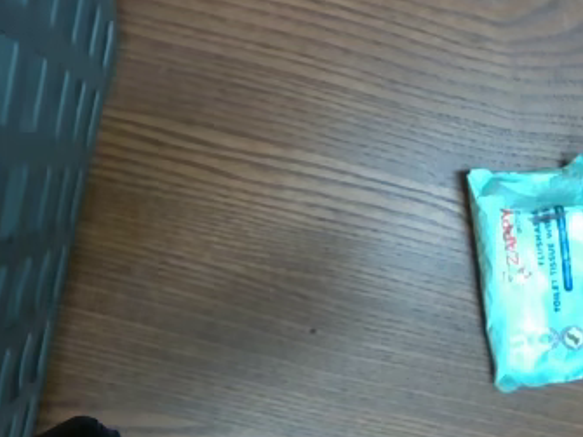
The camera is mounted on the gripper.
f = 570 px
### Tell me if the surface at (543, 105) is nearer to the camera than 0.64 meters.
Yes.

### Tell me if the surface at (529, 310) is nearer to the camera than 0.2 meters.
No.

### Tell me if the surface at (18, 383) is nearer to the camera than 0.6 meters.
Yes.

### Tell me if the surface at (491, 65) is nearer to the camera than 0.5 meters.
Yes.

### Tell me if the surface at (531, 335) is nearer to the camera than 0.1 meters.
No.

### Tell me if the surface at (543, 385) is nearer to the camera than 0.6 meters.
Yes.

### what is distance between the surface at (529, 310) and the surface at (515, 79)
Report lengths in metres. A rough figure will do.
0.13 meters.

